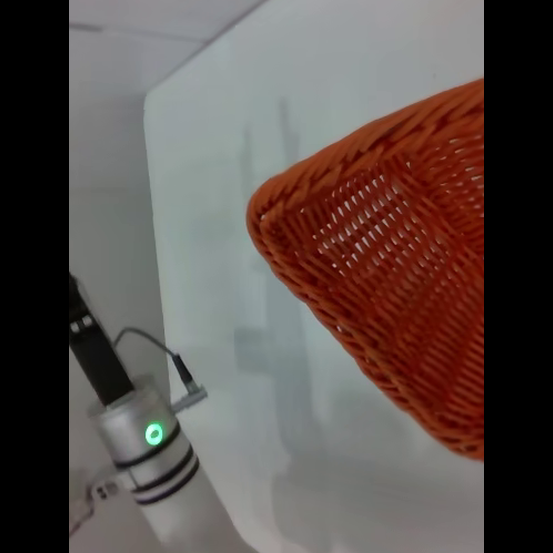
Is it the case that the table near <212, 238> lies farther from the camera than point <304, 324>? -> yes
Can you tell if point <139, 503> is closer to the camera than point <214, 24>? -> yes
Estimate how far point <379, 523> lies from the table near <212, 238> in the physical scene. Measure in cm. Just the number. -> 35.1
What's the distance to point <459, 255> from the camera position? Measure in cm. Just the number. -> 46.2
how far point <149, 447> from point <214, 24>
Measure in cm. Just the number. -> 41.4
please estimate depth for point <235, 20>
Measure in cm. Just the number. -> 67.7
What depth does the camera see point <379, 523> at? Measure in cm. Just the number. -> 58.8
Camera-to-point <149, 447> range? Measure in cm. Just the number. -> 55.4
